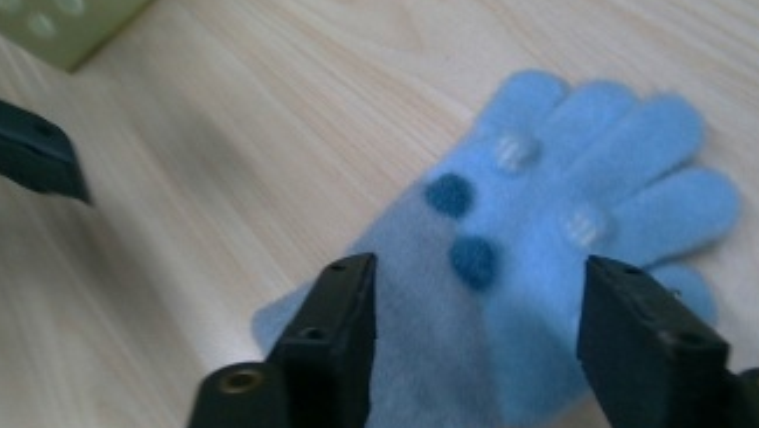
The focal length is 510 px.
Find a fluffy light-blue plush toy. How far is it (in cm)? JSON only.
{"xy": [568, 181], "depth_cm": 14.6}
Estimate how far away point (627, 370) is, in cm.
8.1
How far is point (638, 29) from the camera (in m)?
0.164
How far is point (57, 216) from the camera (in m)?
0.208
